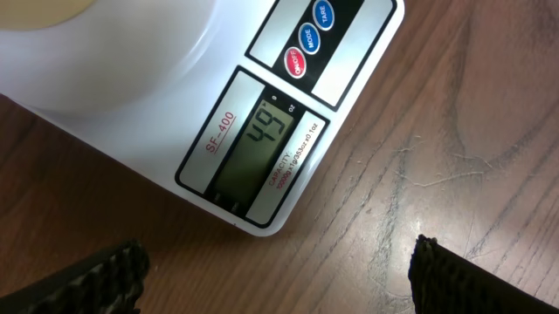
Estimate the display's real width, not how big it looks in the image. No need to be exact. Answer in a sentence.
To grasp the display, the gripper must open about 20 mm.
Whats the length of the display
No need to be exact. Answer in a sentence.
The estimate for the length of the display is 53 mm.
